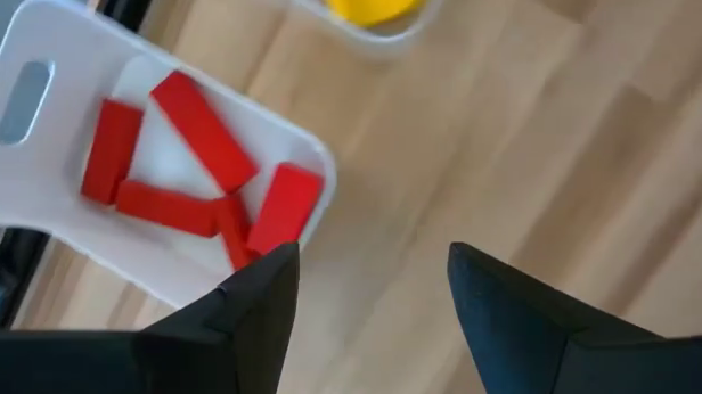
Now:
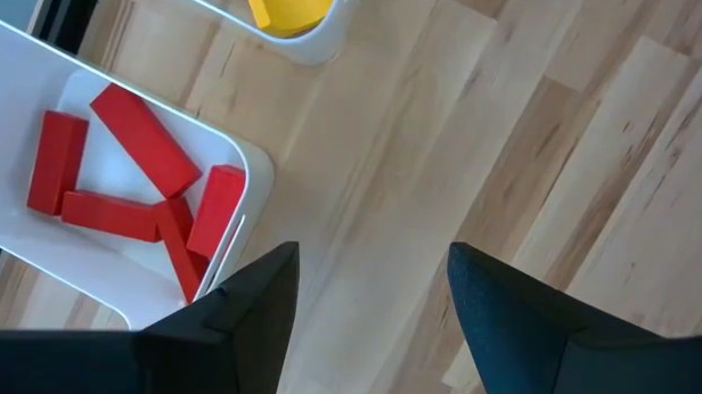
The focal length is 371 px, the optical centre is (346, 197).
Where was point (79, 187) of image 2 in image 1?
[132, 177]
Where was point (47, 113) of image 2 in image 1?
[104, 100]
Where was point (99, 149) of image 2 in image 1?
[155, 140]
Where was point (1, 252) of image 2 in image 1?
[50, 238]
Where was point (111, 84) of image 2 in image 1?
[174, 73]
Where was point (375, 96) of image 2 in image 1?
[446, 96]
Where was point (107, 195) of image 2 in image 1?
[162, 187]
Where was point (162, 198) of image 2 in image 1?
[221, 193]
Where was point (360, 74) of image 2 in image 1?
[432, 73]
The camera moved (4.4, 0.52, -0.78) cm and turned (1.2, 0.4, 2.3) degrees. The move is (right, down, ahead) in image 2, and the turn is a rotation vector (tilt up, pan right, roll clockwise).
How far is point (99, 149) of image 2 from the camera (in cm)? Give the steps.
In image 1: (155, 140)
Lens distortion: small
Corrected for the turn = (155, 140) rotated by (-1.2, -0.4, -2.3) degrees = (150, 155)
Disparity in x = 150 - 99 = 51 px
Pixels from centre = 150 - 346 = -196 px
Depth = (focal length · move right - pixels from centre · move ahead) / disparity = (371 · 4.4 - (-196) · (-0.78)) / 51 = (1632.4 - 152.88) / 51 = 1479.52 / 51 = 29.0 cm
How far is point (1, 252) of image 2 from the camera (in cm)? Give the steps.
In image 1: (50, 238)
Lens distortion: small
Corrected for the turn = (50, 238) rotated by (-1.2, -0.4, -2.3) degrees = (47, 258)
Disparity in x = 47 - 1 = 46 px
Pixels from centre = 47 - 346 = -299 px
Depth = (focal length · move right - pixels from centre · move ahead) / disparity = (371 · 4.4 - (-299) · (-0.78)) / 46 = (1632.4 - 233.22) / 46 = 1399.18 / 46 = 30.4 cm
